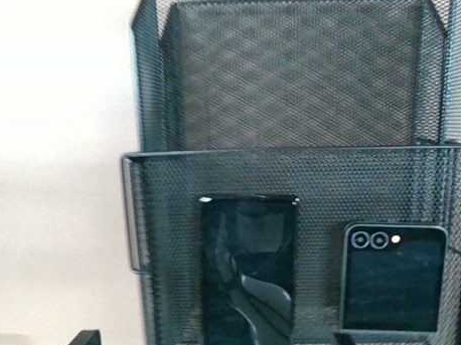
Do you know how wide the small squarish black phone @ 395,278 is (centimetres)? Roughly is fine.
7 centimetres
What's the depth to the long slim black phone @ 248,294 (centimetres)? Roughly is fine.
29 centimetres
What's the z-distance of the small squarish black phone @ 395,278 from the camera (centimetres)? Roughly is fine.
28 centimetres
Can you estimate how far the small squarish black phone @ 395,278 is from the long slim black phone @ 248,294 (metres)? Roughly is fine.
0.11 metres
